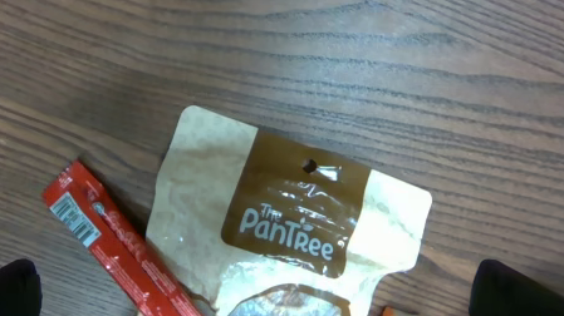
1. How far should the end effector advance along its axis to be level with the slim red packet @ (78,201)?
12.2 cm
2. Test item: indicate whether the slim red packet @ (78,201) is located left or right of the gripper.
Left
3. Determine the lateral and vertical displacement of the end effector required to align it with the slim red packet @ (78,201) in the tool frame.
Left 9.7 cm / down 6.2 cm
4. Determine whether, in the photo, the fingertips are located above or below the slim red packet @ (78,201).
Below
